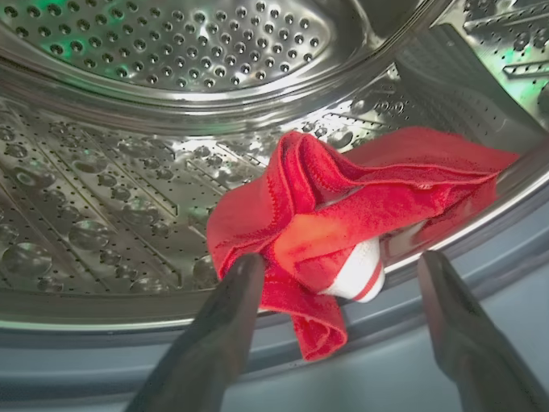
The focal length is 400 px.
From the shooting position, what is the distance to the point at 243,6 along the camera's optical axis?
37.4 centimetres

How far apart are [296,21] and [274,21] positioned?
20 millimetres

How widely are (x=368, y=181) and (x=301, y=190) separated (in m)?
0.026

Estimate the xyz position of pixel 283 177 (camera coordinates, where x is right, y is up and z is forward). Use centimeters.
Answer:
(0.4, 1.1, 15.5)

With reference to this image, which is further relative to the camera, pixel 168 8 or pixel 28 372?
pixel 168 8

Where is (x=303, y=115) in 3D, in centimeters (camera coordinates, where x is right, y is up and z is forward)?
(2.9, 8.8, 39.0)

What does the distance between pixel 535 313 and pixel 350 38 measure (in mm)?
317

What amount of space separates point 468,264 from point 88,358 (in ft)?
0.548

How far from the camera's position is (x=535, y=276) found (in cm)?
12.6

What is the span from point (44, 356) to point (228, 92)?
0.966 ft

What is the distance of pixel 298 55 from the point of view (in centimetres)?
38.8

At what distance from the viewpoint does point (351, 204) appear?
0.149 meters

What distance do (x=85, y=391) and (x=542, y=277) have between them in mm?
188

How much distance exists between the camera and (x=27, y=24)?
0.366 meters

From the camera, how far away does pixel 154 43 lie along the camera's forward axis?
386mm

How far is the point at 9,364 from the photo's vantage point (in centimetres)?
17.2

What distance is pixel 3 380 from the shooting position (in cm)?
16.8

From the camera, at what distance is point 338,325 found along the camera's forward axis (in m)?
0.144

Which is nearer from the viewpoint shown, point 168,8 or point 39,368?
point 39,368

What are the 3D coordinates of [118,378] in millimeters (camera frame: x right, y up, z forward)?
(-68, -76, 179)
